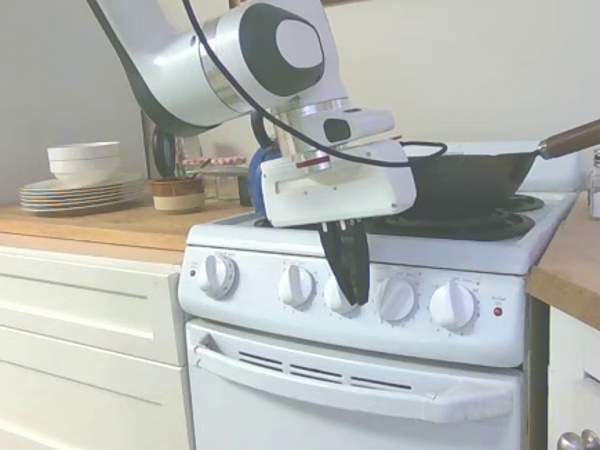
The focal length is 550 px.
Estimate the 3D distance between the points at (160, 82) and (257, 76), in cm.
10.3
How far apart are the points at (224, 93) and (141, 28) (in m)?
0.103
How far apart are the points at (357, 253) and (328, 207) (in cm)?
5.9
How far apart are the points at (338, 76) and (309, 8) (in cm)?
7.5
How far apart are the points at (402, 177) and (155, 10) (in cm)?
28.5
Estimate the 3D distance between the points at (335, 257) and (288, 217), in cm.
7.4
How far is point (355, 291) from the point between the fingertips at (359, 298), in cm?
1.8
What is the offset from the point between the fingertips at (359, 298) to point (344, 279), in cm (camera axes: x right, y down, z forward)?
-1.7, -2.3, -0.8
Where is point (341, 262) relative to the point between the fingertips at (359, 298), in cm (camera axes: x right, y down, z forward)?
-2.0, -4.2, -1.0
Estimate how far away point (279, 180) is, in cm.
63.0
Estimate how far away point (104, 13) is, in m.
0.483
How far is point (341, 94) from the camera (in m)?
0.572
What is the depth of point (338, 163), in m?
0.561
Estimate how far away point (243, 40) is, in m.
0.458
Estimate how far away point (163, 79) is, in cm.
50.0
